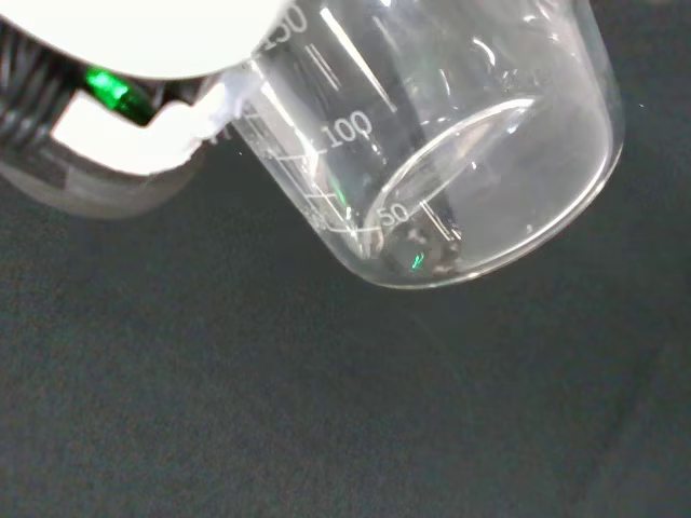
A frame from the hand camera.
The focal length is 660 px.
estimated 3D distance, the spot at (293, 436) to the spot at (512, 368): 3.9 in
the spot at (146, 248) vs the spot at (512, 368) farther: the spot at (512, 368)
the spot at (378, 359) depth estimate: 10.6 in
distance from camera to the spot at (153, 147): 6.1 in
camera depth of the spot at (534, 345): 11.3 in
